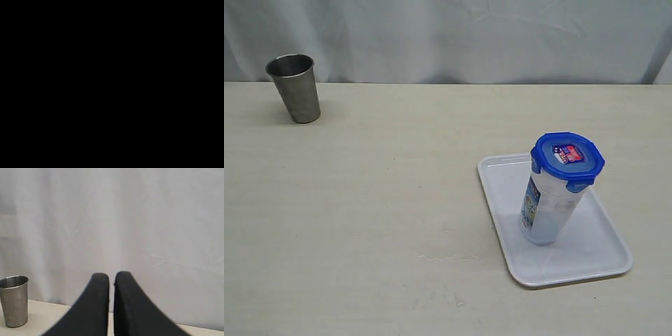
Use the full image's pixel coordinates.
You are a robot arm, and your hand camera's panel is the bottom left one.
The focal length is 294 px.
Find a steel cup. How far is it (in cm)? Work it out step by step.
Position in the image: (13, 300)
Opposite edges: (1, 301), (27, 301)
Size in the image = 27 - 1 = 26 px
Real size: about 7.3 cm
Distance = focal length * real size / size in the image = 294 * 7.3 / 26 = 82.5 cm
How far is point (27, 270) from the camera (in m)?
0.995
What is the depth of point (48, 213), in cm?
92.0
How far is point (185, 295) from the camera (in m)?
0.800
